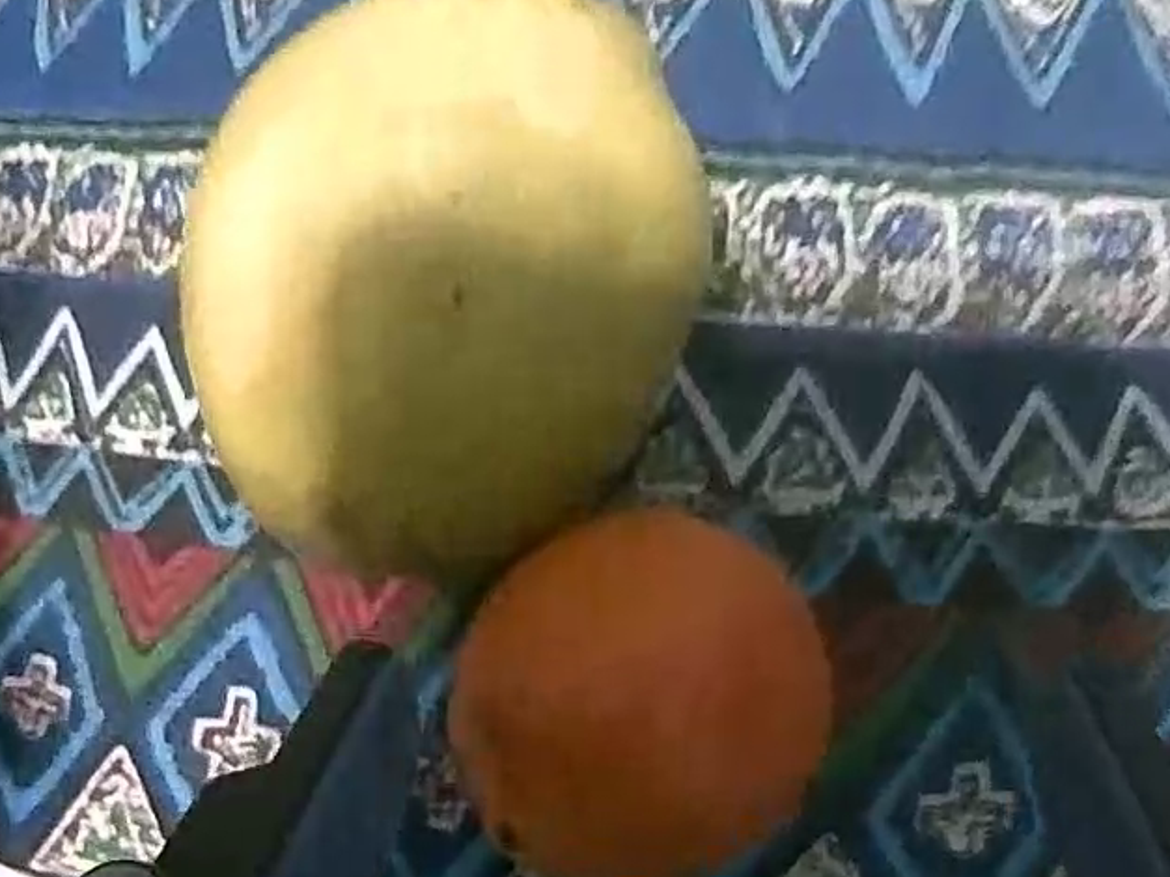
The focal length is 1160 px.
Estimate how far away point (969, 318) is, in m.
0.18
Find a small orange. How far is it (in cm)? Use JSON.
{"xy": [637, 719], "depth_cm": 12.1}
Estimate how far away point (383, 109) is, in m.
0.12
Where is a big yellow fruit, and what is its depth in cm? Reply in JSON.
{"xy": [441, 290], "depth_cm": 12.2}
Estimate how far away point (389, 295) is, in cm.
12.2
